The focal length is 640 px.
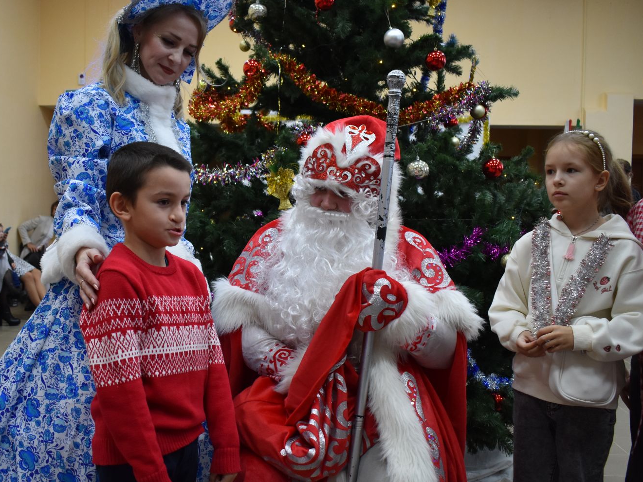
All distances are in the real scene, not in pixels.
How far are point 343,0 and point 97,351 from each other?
221 centimetres

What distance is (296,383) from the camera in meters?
1.81

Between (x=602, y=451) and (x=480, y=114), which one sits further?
(x=480, y=114)

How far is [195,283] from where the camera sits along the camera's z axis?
65.2 inches

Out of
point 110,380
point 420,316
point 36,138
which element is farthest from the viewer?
point 36,138

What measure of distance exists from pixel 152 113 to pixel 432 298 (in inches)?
41.1

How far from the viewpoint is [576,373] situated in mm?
1863

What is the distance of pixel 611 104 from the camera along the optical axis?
9.28 metres

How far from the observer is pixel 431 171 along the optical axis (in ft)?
9.54

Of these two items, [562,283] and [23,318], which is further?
[23,318]

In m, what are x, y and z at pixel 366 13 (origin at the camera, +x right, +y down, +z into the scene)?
(0.20, -1.06, 3.03)

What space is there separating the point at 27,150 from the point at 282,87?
7.50 metres

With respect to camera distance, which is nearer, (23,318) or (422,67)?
(422,67)

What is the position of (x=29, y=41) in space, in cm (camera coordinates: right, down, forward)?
(-437, -300, 929)

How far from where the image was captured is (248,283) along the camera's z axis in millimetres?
2045

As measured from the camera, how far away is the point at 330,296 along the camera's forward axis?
1.97 m

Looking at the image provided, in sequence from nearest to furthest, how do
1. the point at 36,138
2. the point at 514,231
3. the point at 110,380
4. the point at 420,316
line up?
the point at 110,380 < the point at 420,316 < the point at 514,231 < the point at 36,138

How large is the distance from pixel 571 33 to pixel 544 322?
855cm

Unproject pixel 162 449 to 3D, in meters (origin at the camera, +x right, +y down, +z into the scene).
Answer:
(-0.37, 0.48, 1.43)

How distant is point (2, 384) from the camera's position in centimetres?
170

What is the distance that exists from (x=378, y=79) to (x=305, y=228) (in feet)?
4.00

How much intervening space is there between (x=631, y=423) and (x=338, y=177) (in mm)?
1219

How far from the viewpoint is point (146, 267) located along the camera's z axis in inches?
59.1
